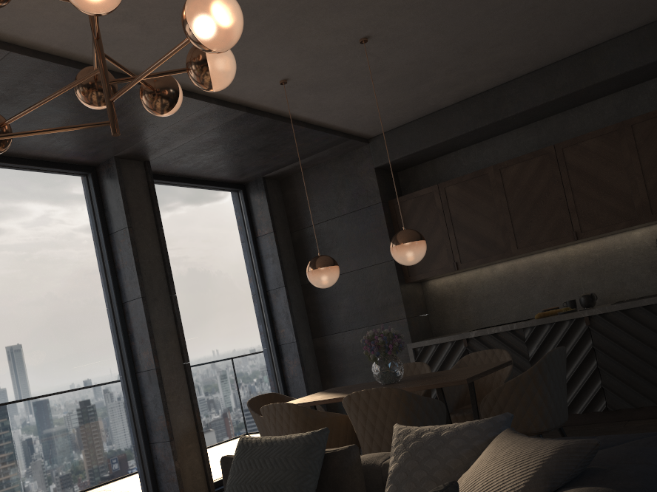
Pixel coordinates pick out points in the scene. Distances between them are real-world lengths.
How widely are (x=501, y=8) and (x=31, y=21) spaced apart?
2.89 meters

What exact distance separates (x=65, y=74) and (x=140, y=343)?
2.27 m

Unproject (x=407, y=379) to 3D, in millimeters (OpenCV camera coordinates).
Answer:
(543, 917, 4433)

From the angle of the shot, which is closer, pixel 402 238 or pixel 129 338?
pixel 402 238

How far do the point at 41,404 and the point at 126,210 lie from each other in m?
1.70

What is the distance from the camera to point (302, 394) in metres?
6.79

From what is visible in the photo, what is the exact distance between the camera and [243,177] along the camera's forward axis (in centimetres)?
698

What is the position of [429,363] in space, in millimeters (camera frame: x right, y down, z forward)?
(975, 1137, 6233)

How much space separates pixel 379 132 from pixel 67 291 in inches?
130

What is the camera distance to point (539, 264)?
624cm

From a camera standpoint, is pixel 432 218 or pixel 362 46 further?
pixel 432 218

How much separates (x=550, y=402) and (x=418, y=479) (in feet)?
5.06

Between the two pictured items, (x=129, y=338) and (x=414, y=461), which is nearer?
(x=414, y=461)

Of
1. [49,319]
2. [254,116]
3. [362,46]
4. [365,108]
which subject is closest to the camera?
[362,46]

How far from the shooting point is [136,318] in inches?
212

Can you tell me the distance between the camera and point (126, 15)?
3.61m

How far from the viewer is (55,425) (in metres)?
4.74

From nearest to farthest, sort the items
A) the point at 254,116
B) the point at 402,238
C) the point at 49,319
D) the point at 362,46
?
the point at 402,238
the point at 362,46
the point at 49,319
the point at 254,116

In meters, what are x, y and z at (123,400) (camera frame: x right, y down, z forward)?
(-1.69, 1.27, 5.27)

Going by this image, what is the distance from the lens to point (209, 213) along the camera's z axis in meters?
6.72

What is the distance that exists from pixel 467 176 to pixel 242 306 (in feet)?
8.51

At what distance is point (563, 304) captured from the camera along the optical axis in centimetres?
611

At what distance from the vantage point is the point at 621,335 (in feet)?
17.4
